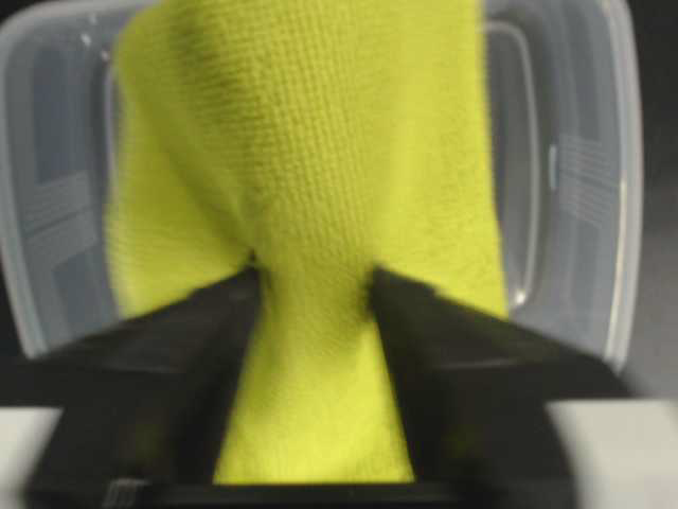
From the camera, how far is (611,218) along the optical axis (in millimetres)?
275

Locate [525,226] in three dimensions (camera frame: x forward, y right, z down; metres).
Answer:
(0.291, 0.086, -0.010)

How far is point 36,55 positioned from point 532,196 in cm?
20.9

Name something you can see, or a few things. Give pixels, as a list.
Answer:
- towel [308,139]

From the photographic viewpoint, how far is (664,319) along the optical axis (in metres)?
0.296

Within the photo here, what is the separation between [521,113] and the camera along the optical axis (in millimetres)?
282

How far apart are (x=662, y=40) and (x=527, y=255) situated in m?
0.103

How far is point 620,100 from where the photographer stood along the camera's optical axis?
26.5 cm

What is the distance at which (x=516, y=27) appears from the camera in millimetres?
275

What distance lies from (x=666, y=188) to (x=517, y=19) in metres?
0.096

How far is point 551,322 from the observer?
296mm

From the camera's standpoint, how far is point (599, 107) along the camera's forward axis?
269mm

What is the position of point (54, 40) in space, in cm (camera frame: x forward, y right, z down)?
(26.3, -10.7, -8.2)

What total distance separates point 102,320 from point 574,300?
202mm

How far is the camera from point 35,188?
0.259 meters
